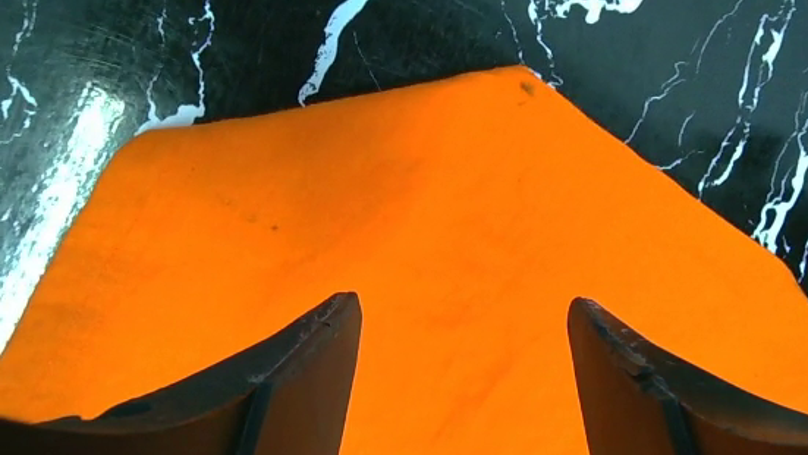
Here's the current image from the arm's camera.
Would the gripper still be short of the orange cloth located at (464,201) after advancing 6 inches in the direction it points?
nope
